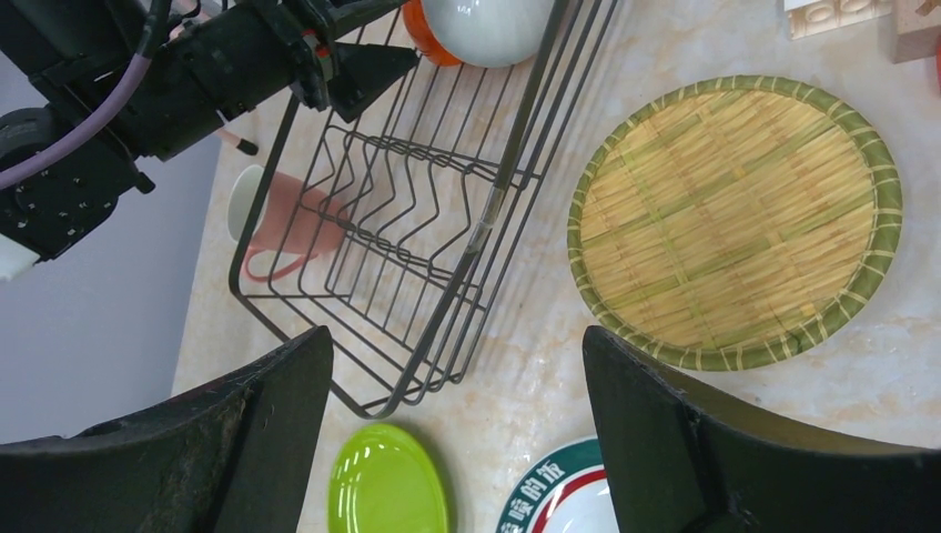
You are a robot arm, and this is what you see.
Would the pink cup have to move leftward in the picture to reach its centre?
no
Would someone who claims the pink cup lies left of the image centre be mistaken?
no
